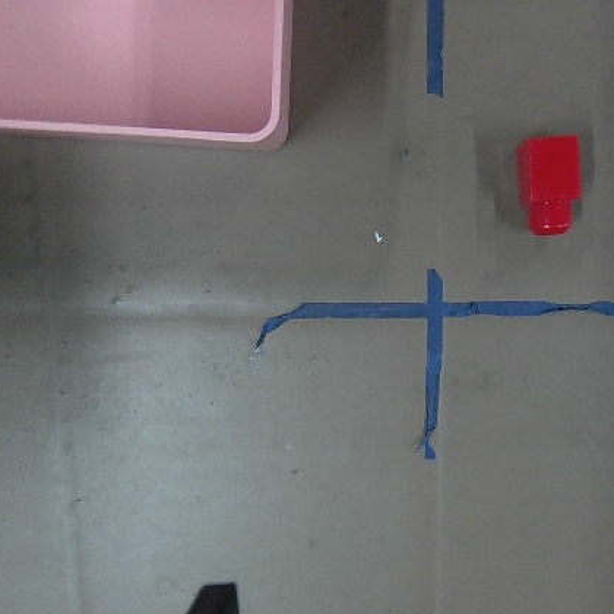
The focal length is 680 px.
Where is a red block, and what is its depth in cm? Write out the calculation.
Pixel: (550, 184)
Edges: (548, 137), (553, 234)
Size in pixels = √((553 − 548)² + (234 − 137)²) = 97 px
Real size ≈ 5.9 cm
Distance = focal length × real size / size in pixels = 680 × 5.9 / 97 = 41.4 cm
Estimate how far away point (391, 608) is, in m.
0.479
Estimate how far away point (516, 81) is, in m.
0.427
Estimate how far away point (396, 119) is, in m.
0.428
